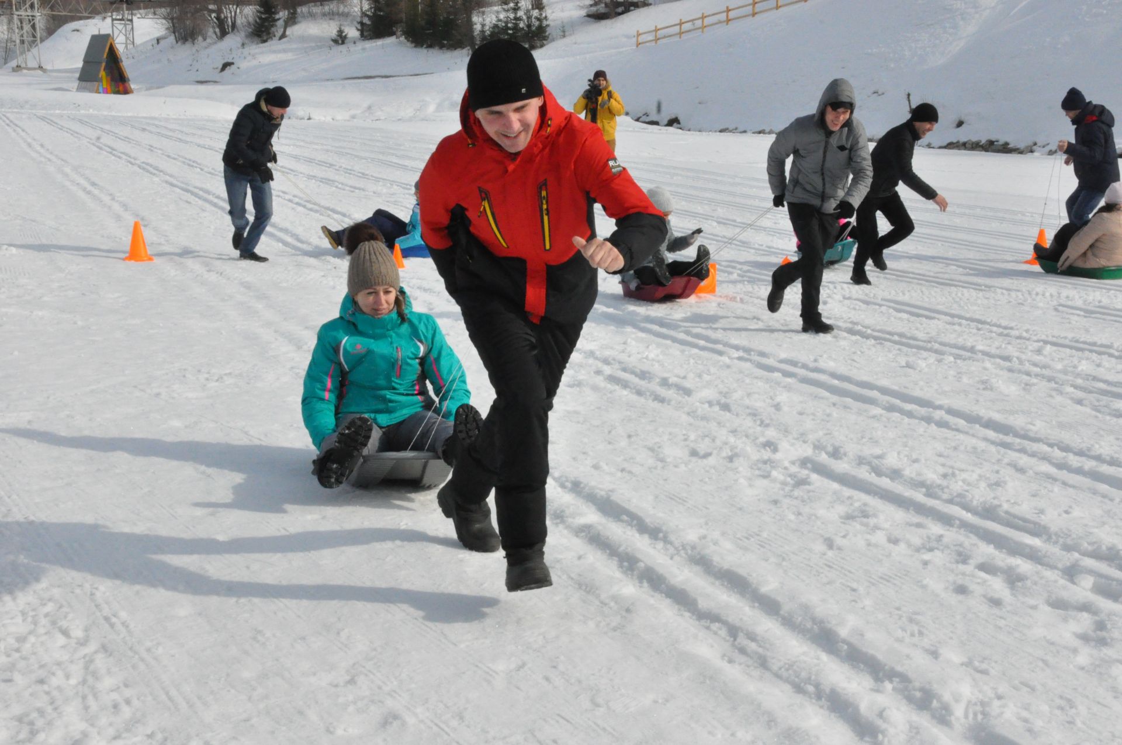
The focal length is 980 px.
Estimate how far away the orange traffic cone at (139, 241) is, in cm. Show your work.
Opposite edges: (134, 221), (150, 261)
True size ≈ 38.1 cm
Size in pixels = √((150 - 134)² + (261 - 221)²) = 43 px
Depth = focal length × true size / size in pixels = 980 × 38.1 / 43 = 868.3 cm
